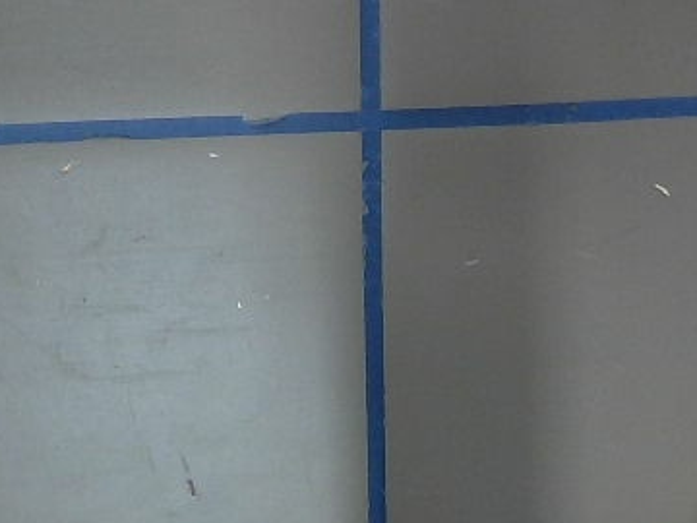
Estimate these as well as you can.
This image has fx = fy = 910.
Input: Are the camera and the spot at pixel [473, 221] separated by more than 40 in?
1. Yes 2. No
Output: 2
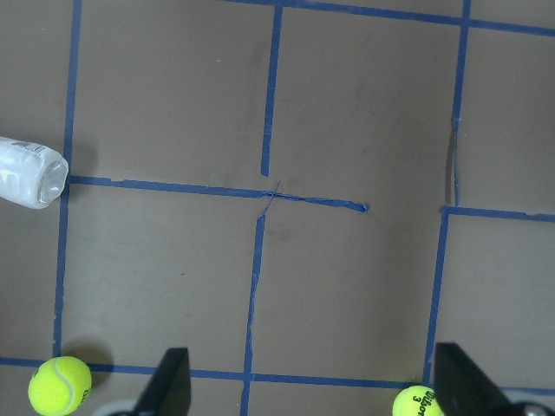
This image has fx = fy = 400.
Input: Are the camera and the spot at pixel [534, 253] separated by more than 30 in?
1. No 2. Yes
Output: 1
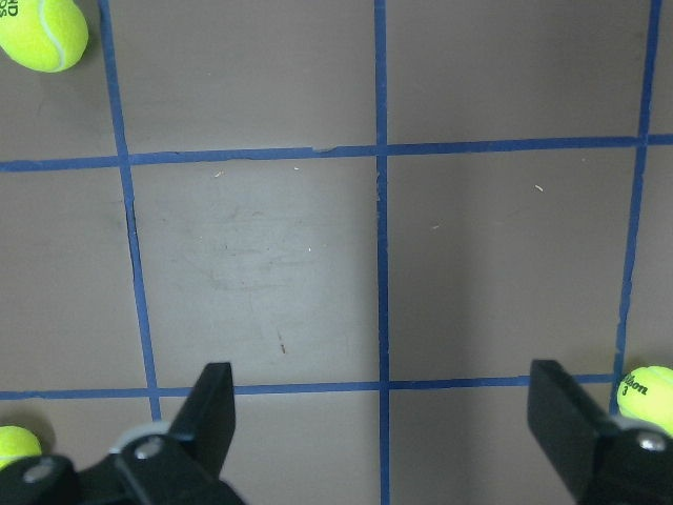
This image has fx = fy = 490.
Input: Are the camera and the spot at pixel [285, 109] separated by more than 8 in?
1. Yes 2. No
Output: 1
